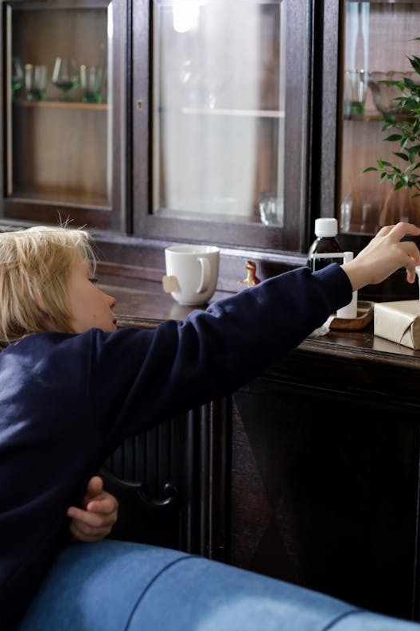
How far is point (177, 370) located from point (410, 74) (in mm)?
997

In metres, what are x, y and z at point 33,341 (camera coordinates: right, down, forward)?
(-0.24, 0.03, 1.45)

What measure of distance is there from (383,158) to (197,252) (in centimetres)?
42

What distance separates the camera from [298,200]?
218 cm

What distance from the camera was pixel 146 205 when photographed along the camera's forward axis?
2429 millimetres

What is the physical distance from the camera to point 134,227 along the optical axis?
246 centimetres

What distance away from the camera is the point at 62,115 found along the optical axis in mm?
2609

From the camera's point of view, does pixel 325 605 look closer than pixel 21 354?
Yes

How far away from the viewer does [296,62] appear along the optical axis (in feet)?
7.06

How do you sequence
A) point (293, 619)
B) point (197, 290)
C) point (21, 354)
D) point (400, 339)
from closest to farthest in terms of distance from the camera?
point (293, 619) → point (21, 354) → point (400, 339) → point (197, 290)

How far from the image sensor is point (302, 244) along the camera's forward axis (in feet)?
7.18

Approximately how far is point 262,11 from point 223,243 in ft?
1.61

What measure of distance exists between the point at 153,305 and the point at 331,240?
0.41 m

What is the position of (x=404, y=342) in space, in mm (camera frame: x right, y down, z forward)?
(318, 45, 1767)

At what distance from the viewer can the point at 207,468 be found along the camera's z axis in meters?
1.99

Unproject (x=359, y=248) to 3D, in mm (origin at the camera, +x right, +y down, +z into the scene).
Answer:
(301, -134, 2174)

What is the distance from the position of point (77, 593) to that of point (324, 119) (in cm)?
119

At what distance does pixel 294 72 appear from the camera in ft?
7.08

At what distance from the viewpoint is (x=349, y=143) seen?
2152 mm

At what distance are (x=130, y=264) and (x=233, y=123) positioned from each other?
40 cm

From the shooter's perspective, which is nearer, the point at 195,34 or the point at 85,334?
the point at 85,334

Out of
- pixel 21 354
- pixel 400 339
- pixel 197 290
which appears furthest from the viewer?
pixel 197 290
